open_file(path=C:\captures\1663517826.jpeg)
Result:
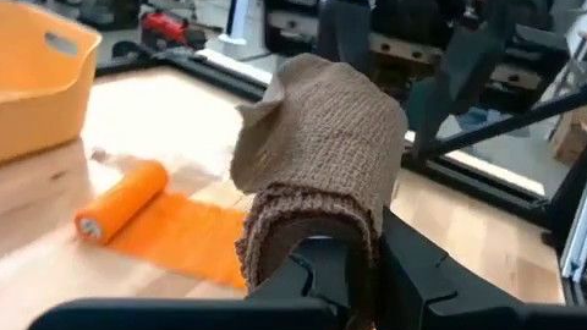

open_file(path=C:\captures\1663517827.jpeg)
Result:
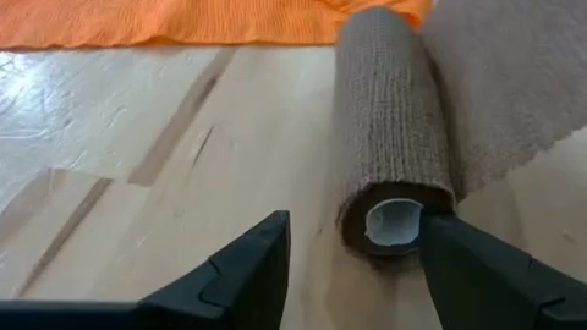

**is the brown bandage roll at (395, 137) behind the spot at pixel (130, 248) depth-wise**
No

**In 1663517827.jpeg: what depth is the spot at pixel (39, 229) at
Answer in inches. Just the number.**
5.4

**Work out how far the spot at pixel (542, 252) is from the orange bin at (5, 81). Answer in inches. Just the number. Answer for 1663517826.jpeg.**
28.9

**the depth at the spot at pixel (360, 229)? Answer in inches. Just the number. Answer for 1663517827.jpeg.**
4.5

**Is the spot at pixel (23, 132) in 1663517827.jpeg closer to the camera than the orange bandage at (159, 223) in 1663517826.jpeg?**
Yes

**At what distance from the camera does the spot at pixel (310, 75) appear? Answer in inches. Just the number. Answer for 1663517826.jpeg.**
4.7

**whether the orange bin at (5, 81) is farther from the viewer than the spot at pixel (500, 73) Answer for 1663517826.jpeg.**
Yes

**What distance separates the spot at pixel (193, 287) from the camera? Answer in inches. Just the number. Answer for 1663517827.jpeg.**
2.5

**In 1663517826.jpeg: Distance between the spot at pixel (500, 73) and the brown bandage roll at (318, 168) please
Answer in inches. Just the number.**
7.5

